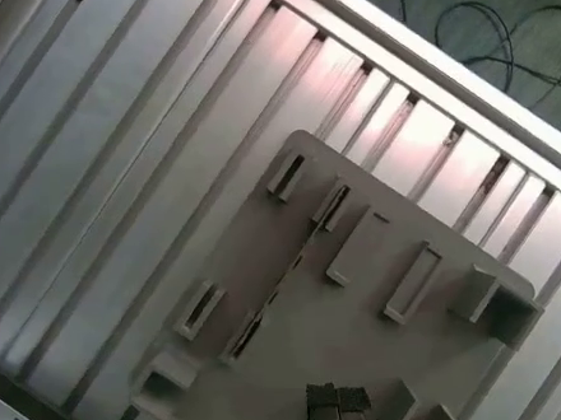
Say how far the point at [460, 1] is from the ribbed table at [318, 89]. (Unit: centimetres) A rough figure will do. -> 99 cm.
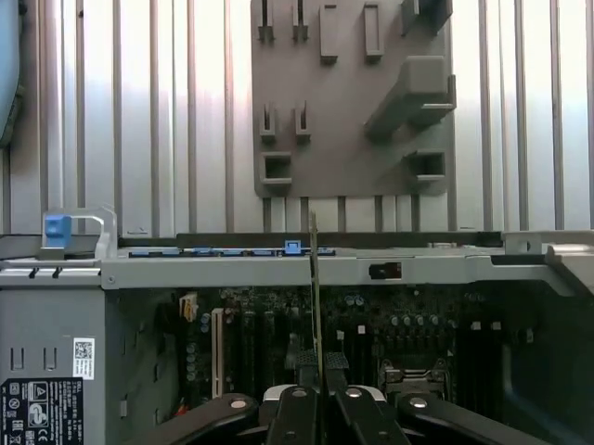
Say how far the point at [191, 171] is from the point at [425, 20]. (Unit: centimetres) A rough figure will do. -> 30 cm.
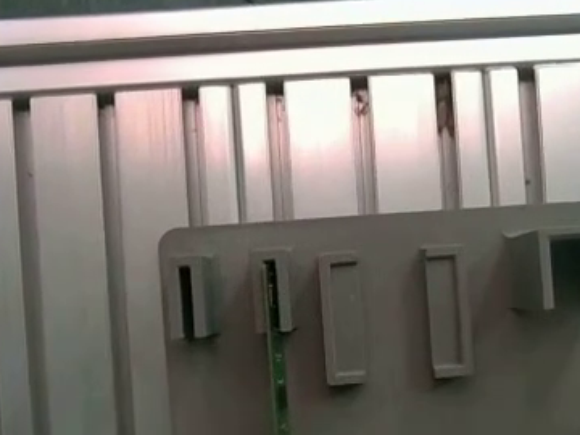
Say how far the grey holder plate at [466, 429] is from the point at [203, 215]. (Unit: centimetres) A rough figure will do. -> 16 cm.
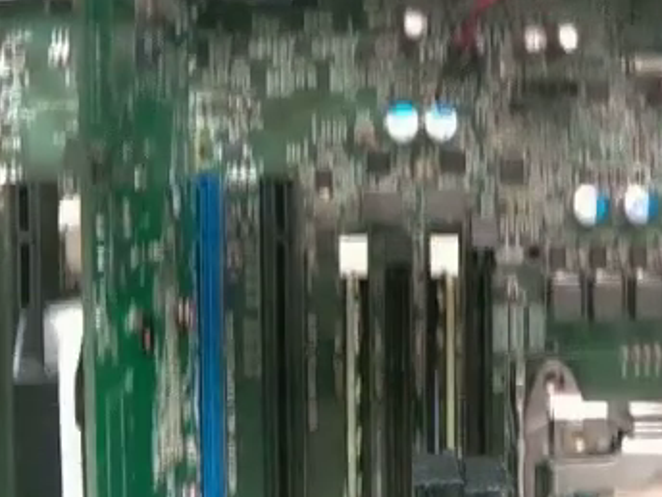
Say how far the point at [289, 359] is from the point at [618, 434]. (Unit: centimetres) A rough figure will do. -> 8 cm.
